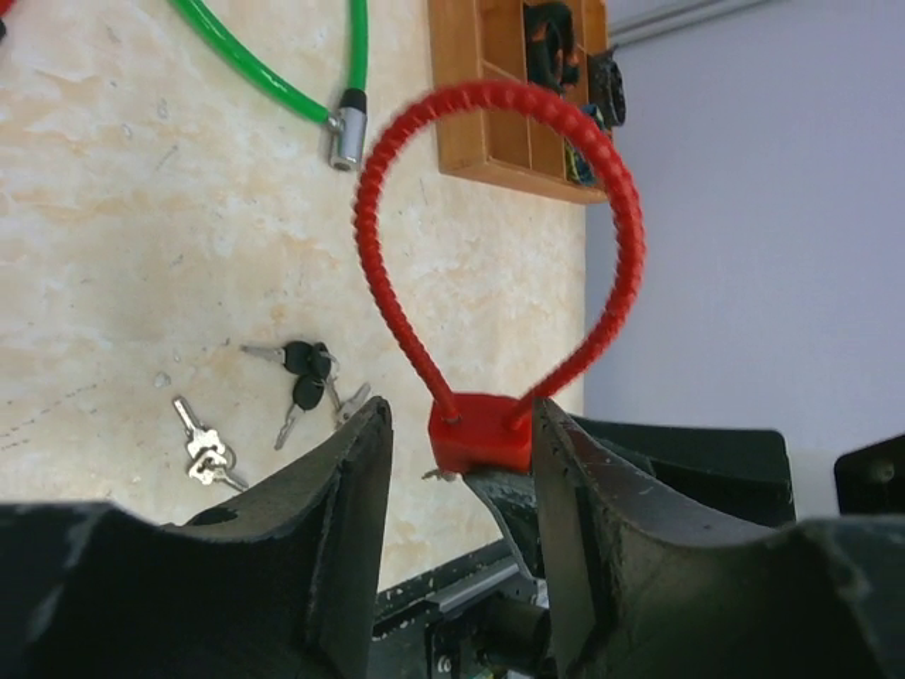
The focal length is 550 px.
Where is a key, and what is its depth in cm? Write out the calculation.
Position in the image: (308, 388)
Endpoints: (279, 449), (314, 378)
Apparent span = √((314 - 279)² + (449 - 378)²) = 79 px
True span ≈ 5.1 cm
Depth = focal length × true span / apparent span = 550 × 5.1 / 79 = 35.5 cm
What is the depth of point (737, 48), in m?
0.735
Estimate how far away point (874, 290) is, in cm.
63.6
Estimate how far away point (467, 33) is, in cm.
46.9
